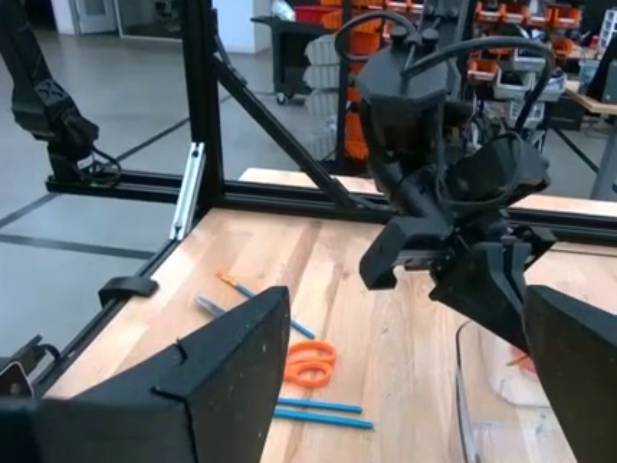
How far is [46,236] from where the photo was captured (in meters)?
2.387

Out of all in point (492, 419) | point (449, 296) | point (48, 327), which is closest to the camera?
point (449, 296)

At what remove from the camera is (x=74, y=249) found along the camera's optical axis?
2.279m

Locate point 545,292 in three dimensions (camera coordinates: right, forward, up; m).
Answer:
(0.051, 0.095, -0.013)

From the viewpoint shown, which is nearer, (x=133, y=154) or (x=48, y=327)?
(x=48, y=327)

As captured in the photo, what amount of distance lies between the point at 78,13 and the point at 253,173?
6067 mm

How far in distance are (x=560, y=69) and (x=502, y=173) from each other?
6.935ft

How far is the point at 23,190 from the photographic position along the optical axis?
285.2 centimetres

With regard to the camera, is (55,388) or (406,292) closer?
(55,388)

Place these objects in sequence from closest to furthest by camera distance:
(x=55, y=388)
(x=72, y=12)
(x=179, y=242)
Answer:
1. (x=55, y=388)
2. (x=179, y=242)
3. (x=72, y=12)

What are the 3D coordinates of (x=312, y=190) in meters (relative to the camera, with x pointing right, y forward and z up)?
(0.009, 0.783, 0.069)

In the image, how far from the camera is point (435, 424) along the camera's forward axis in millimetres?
396

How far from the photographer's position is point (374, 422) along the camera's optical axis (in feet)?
1.311

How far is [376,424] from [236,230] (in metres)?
0.384

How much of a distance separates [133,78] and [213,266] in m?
4.865

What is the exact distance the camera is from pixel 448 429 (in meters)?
0.391

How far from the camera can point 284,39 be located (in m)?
4.016

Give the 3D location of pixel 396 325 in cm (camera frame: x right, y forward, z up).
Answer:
(9.8, 51.3, -10.5)

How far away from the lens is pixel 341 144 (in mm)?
2734

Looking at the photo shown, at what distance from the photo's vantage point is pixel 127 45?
229.80 inches

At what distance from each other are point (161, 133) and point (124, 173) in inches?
111.83

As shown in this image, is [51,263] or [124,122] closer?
[51,263]

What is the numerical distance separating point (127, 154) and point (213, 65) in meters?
2.685
